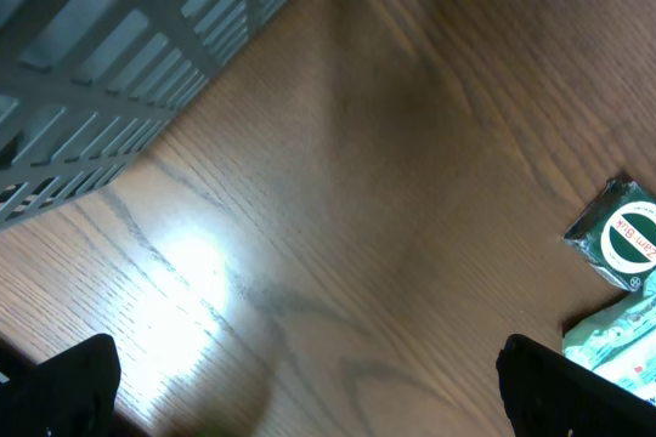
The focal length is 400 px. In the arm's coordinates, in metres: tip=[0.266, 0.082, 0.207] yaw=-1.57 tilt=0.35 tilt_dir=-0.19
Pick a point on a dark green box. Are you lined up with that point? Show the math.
Dark green box: at (625, 232)
Going straight down, the gripper lands at: (285, 230)
Error right in the image ≈ 0.256 m
Error up in the image ≈ 0.002 m
Image right, in the arm's axes = (cos(yaw), sin(yaw)) = (cos(-1.57), sin(-1.57)) = (0.001, -1.000)
Image up, in the arm's axes = (-sin(yaw), cos(yaw)) = (1.000, 0.001)
Move = error right × image right + error up × image up = 0.256 × (0.001, -1.000) + 0.002 × (1.000, 0.001) = (0.002, -0.256) m
New position = tip + move = (0.266, 0.082) + (0.002, -0.256) = (0.268, -0.174) m
Length of the move = √(0.002² + (-0.256)²) = 0.256 m
Lined up (within 0.02 m)? 0.256 ≥ 0.02, so no
